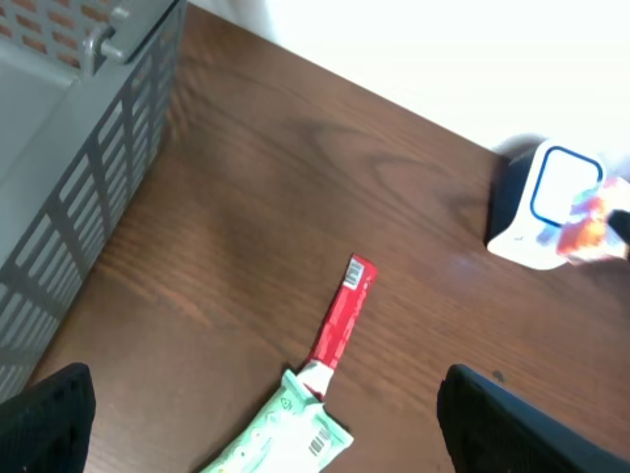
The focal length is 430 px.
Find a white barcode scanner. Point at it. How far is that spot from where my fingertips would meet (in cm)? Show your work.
Where the fingertips would meet: pixel (258, 388), depth: about 9.5 cm
White barcode scanner: pixel (553, 172), depth: about 45.7 cm
Forward = object depth - fingertip depth = 45.7 - 9.5 = 36.2 cm
Right of the fingertips: about 31.5 cm
Down from the fingertips: about -10.3 cm
Distance = sqrt(forward^2 + right^2 + down^2) = sqrt(36.2^2 + 31.5^2 + (-10.3)^2) = 49.1 cm
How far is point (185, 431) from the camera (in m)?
0.38
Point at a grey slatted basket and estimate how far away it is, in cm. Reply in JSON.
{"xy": [4, 92], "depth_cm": 42.2}
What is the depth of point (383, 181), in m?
0.51
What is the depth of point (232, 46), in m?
0.53
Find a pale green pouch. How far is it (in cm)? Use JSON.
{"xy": [293, 439], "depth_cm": 36.7}
